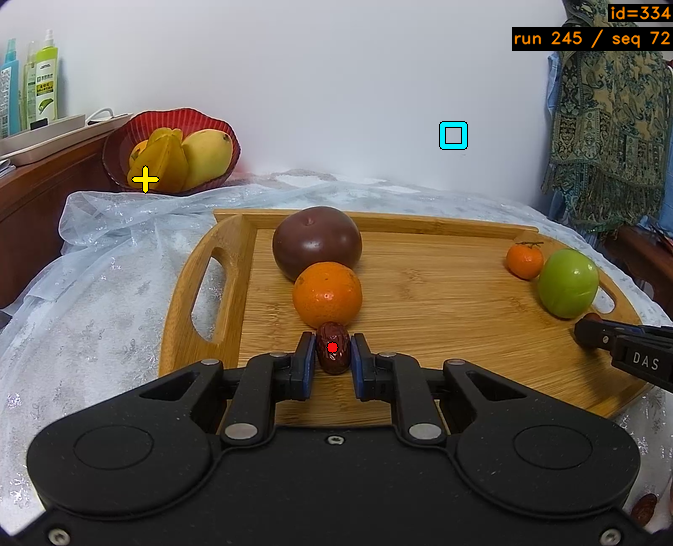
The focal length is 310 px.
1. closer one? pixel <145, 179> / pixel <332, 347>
pixel <332, 347>
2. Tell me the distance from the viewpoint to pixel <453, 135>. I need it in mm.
604
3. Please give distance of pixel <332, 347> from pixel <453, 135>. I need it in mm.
616
